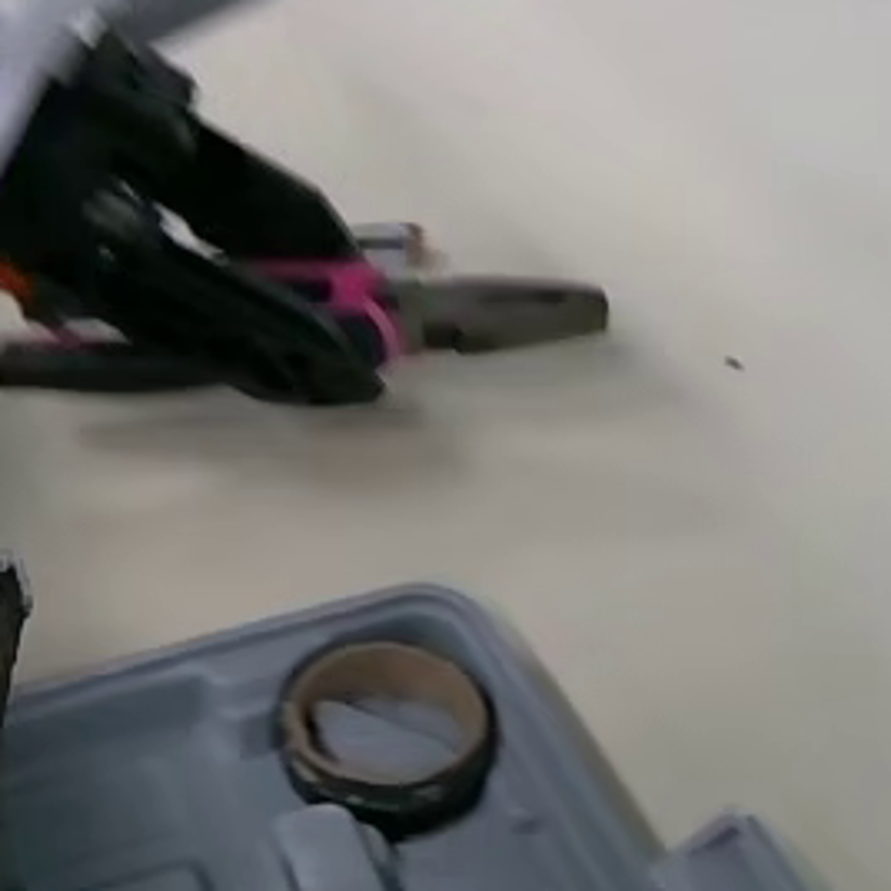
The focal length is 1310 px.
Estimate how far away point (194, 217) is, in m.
0.35
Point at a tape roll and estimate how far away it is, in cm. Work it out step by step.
Location: (357, 673)
Edge pixels: (288, 691), (487, 775)
Span in pixels = √((487 − 288)² + (775 − 691)²) = 216 px
Actual span ≈ 4.3 cm
Distance = focal length × actual span ÷ span in pixels = 1310 × 4.3 ÷ 216 = 26.1 cm
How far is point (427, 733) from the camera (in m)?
0.27
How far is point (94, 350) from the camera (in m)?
0.33
